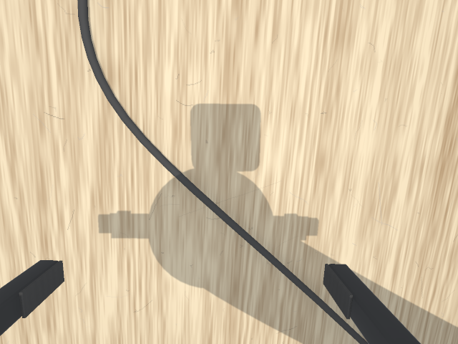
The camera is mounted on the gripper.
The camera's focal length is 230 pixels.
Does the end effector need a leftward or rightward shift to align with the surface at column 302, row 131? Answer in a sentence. Relative to the end effector, the surface at column 302, row 131 falls on the right.
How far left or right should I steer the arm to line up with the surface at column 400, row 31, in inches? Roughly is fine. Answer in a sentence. The TCP must translate sideways to align with the surface at column 400, row 31, by 5in right.
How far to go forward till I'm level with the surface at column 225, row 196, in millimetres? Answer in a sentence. Projected onto the approach axis, the distance from the fingertips to the surface at column 225, row 196 comes to 72mm.
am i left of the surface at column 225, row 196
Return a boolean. True
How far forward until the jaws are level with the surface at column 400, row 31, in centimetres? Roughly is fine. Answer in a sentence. Along where the gripper points, the separation between its tips and the surface at column 400, row 31 is 7cm.
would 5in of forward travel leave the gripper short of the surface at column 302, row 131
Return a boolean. False
